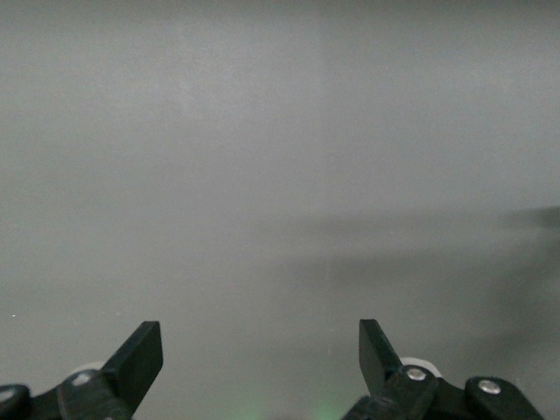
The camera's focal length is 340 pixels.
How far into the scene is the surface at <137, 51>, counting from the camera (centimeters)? Close to 51.1 centimeters.
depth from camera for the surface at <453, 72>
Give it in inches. Close to 20.5 inches.
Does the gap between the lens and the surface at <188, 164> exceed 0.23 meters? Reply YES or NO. YES
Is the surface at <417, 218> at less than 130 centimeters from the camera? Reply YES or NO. YES
